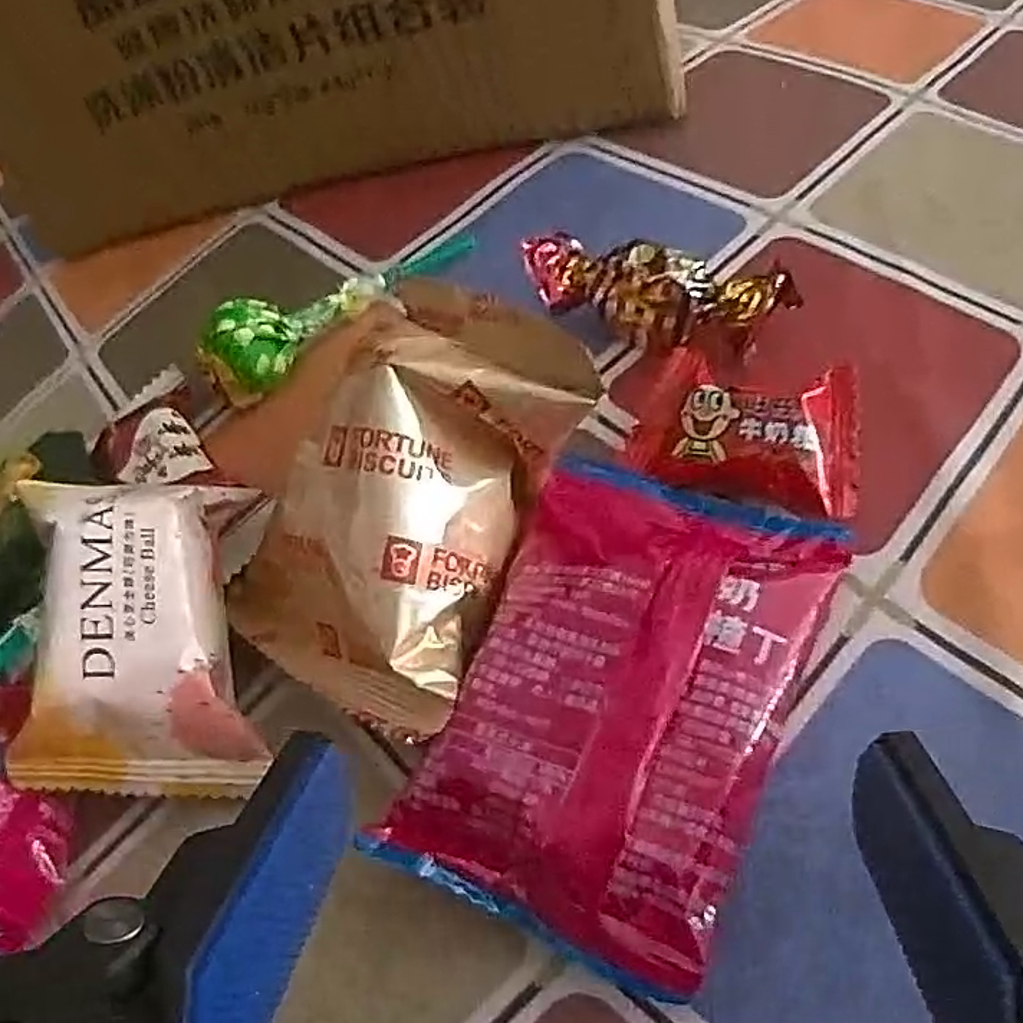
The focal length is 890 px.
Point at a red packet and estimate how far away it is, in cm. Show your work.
Location: (720, 437)
Edges: (638, 422), (859, 444)
Span in the image = sqrt((859 - 638)^2 + (444 - 422)^2) = 222 px
Real span: about 4.1 cm
Distance = focal length * real span / span in the image = 890 * 4.1 / 222 = 16.4 cm
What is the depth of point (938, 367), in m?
0.173
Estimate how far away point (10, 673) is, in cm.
13.7
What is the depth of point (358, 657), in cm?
13.9
